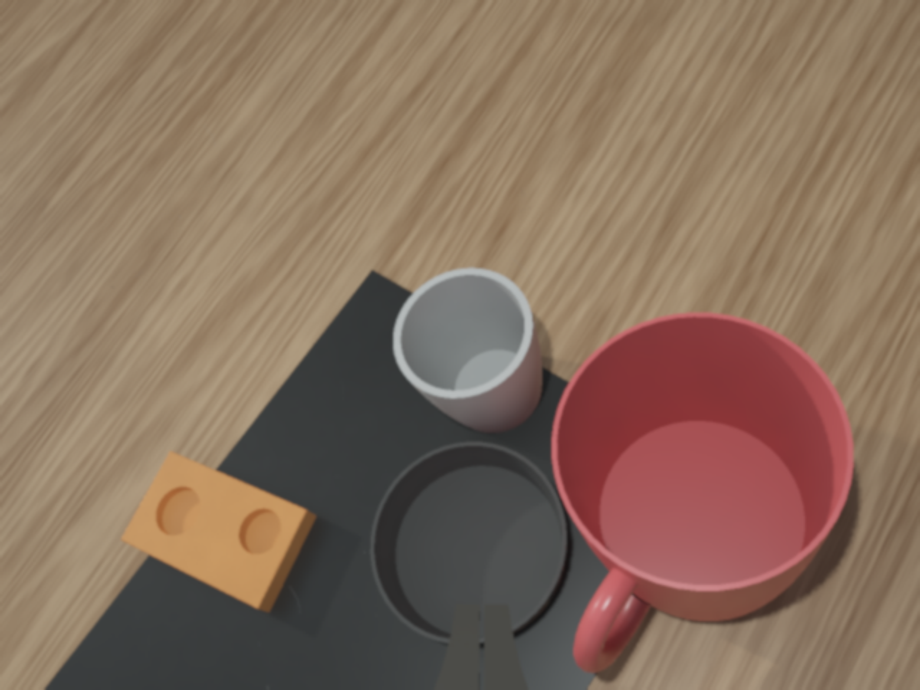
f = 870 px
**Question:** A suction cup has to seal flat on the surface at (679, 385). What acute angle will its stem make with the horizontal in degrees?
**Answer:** 3°

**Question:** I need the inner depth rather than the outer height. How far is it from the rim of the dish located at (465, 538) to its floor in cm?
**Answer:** 2.1 centimeters

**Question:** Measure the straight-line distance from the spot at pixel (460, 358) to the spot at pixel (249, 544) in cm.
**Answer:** 13.9 centimeters

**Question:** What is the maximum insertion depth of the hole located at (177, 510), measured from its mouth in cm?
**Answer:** 0.6 centimeters

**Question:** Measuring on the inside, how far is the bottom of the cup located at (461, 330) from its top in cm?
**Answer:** 6.5 centimeters

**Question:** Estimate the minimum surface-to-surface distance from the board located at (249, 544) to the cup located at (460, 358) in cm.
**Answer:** 8.2 centimeters

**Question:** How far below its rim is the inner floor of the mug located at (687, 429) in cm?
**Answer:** 9.9 centimeters

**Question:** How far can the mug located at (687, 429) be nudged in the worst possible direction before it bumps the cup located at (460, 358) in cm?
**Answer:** 3.6 centimeters

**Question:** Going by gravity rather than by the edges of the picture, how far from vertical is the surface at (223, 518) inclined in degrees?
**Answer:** 90°

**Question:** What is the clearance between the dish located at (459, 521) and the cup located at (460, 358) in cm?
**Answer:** 0.8 centimeters

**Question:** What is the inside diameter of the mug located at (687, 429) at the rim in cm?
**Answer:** 9.4 centimeters

